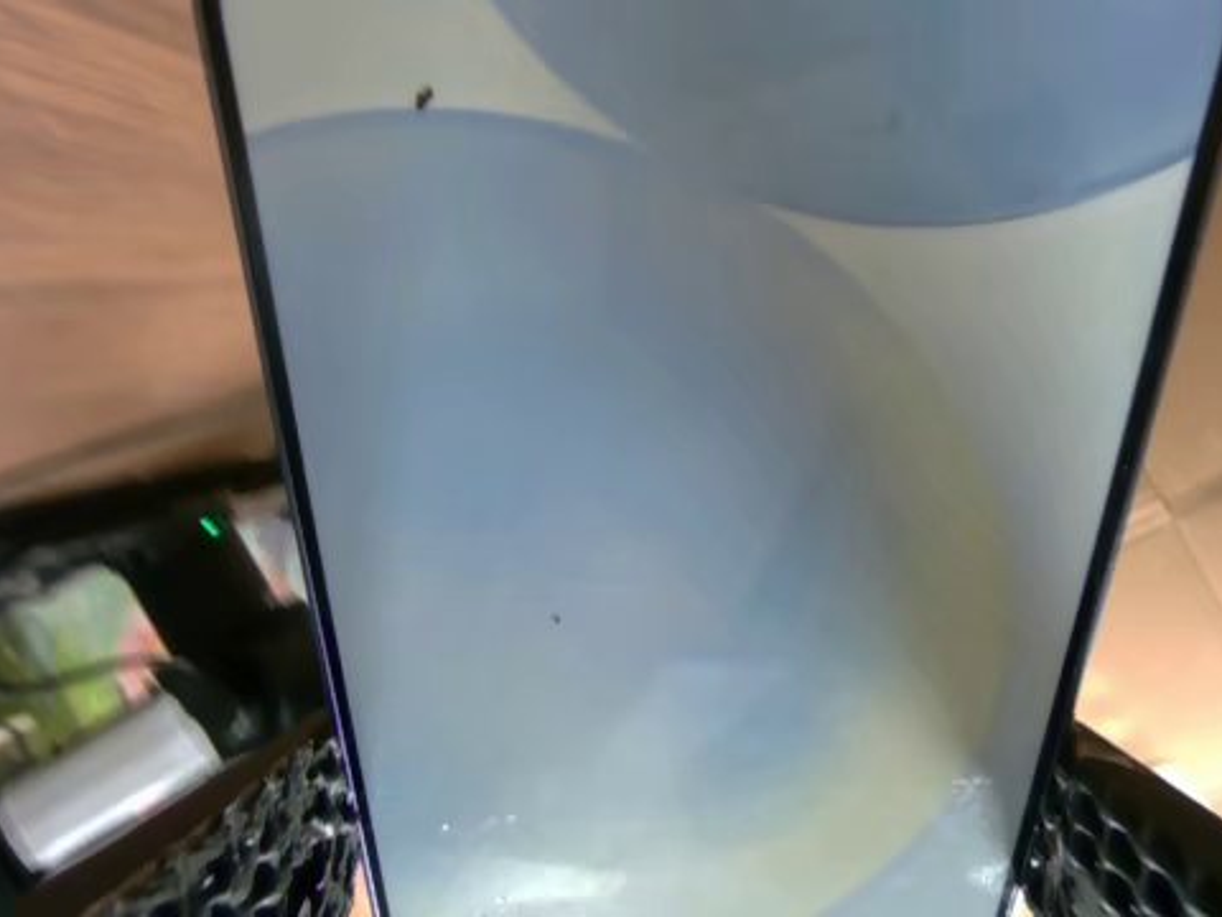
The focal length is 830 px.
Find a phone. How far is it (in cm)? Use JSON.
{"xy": [716, 266], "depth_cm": 6.7}
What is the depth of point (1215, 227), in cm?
80.6
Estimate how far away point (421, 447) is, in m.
0.07
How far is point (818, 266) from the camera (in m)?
0.07
